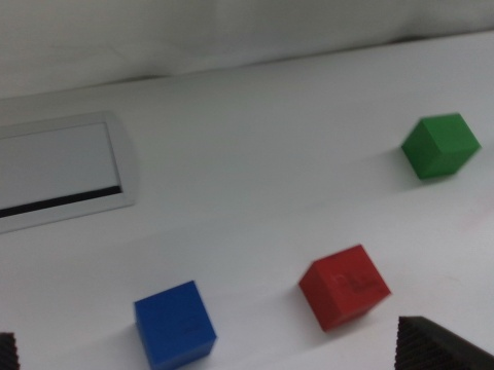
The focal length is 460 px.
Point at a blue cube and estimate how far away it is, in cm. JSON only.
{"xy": [175, 324], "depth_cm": 34.1}
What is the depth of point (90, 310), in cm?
39.6
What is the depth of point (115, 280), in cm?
41.0
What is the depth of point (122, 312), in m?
0.397
